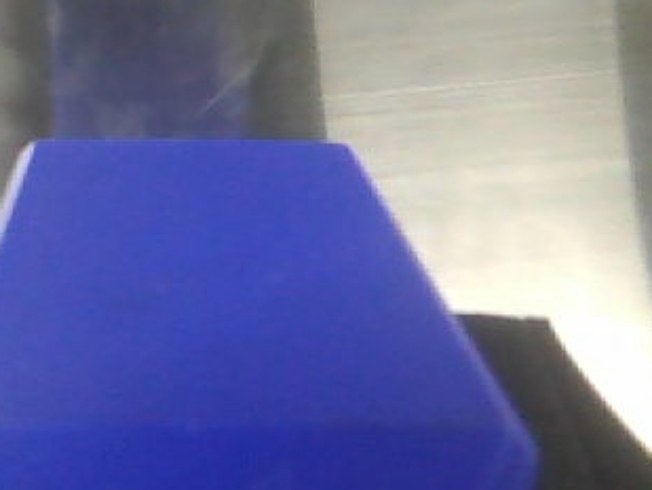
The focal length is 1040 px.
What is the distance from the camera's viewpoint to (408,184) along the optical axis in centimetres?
21.3

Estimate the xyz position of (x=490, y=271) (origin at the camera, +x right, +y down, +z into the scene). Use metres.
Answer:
(0.033, 0.005, 0.223)

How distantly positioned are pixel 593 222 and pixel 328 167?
0.424ft

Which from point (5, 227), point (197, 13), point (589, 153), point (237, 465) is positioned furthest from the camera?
point (589, 153)

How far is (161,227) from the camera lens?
0.093 meters

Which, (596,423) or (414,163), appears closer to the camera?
(596,423)

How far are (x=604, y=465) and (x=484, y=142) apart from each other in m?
0.129

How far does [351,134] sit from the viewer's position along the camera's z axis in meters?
0.208

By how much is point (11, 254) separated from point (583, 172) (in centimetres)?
15.5

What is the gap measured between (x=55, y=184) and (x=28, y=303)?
2.2cm

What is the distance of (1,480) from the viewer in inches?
2.57

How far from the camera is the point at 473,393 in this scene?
0.075 metres

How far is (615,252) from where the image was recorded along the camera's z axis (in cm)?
22.7

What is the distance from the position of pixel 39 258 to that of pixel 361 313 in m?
0.027

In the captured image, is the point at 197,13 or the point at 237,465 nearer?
the point at 237,465

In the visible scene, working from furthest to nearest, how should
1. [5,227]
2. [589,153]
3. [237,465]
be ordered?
[589,153]
[5,227]
[237,465]

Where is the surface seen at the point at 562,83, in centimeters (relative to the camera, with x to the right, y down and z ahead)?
(4.6, -3.2, 21.3)

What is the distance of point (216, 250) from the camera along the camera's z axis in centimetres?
9.0

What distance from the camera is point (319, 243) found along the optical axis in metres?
0.093

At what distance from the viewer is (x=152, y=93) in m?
0.200

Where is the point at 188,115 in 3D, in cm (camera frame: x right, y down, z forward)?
(-2.7, -2.5, 20.3)

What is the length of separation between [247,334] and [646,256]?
166 millimetres
